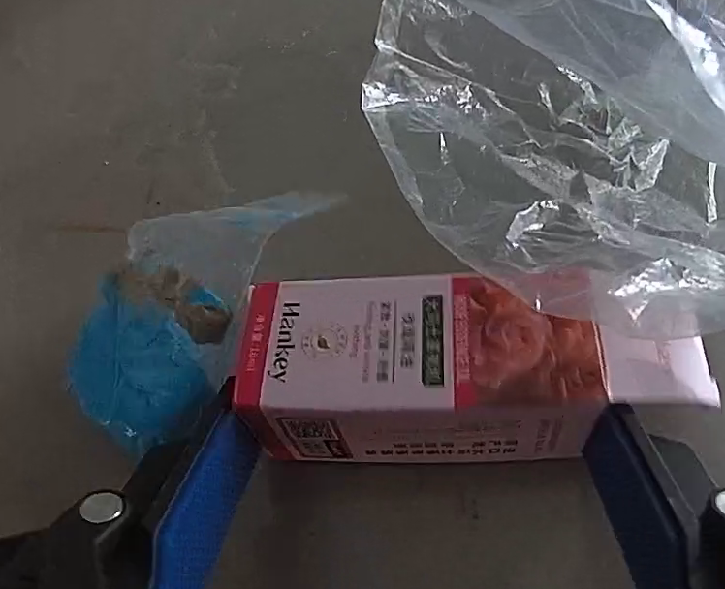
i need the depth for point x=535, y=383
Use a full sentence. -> Along the camera's viewing axis, point x=535, y=383 is 10.3 cm out.
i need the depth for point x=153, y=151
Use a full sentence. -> Along the camera's viewing axis, point x=153, y=151 is 21.1 cm out.
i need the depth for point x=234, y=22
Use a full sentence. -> Along the camera's viewing axis, point x=234, y=22 is 26.0 cm out.
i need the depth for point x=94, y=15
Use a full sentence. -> Along the camera's viewing axis, point x=94, y=15 is 30.8 cm out.
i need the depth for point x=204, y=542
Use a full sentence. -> Along the camera's viewing axis, point x=204, y=542 is 9.1 cm out.
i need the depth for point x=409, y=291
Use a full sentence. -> Along the camera's viewing axis, point x=409, y=291 is 11.8 cm out.
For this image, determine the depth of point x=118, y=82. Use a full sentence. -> In camera coordinates, point x=118, y=82 has a depth of 24.8 cm.
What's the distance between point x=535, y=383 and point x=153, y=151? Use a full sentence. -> The actual distance between point x=535, y=383 and point x=153, y=151 is close to 16.9 cm.
